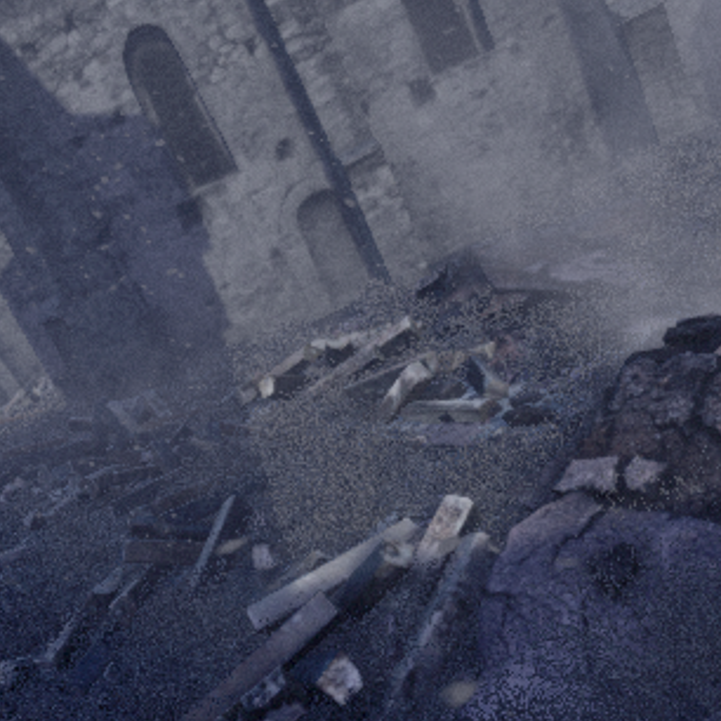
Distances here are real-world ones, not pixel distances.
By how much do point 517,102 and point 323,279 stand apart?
13.5ft

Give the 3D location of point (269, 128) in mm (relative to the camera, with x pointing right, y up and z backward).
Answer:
(-1563, 3707, -12634)

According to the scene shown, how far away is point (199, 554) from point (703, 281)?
4.49 metres

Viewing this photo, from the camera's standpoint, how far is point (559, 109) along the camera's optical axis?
13.4m

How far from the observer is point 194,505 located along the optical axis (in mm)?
6093

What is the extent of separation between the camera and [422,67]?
12.9 metres

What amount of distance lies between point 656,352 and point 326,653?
265cm

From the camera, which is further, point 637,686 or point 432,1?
point 432,1

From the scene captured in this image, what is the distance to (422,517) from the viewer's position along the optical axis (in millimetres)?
5107

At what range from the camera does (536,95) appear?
13.3 meters

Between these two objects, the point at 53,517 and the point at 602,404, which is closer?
the point at 602,404

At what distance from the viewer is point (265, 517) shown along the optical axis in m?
5.64

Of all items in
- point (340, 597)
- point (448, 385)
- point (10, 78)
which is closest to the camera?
point (340, 597)

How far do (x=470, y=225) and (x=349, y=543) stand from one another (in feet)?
30.1

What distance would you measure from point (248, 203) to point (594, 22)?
18.9 feet

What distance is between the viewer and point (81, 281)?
11836 mm

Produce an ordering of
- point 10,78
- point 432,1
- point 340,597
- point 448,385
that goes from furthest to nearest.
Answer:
point 432,1 → point 10,78 → point 448,385 → point 340,597

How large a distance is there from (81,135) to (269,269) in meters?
3.75

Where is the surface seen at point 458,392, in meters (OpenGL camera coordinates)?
(0.83, -0.32, -7.09)

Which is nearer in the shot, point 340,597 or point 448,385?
point 340,597

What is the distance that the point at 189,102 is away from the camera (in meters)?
12.6

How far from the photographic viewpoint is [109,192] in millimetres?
12352

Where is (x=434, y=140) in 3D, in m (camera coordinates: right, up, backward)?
(1.08, 3.52, -13.16)
